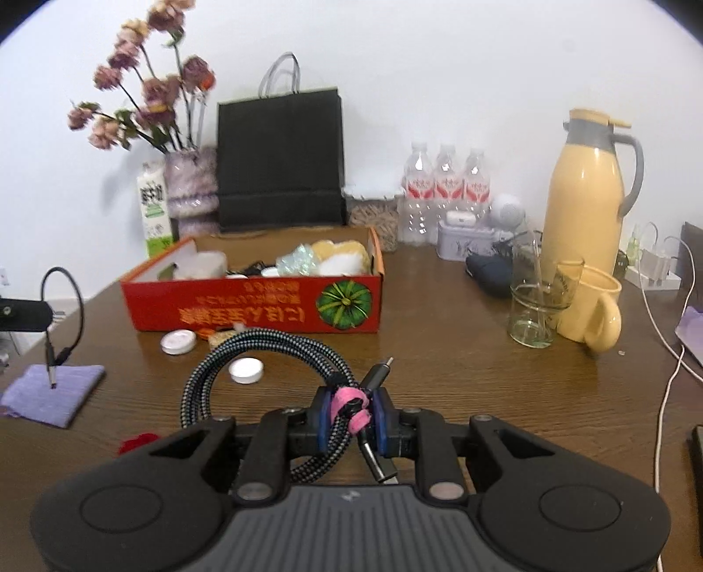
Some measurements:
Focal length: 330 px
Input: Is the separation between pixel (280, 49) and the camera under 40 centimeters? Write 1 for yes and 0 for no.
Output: 0
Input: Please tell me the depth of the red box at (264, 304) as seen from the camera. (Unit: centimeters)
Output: About 34.9 centimeters.
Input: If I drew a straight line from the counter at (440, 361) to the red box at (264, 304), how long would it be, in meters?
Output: About 0.196 meters.
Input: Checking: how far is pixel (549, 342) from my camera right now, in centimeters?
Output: About 33.7 centimeters.
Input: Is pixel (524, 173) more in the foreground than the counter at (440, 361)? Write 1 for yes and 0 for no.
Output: 0
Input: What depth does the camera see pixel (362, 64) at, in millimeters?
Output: About 541 millimeters.
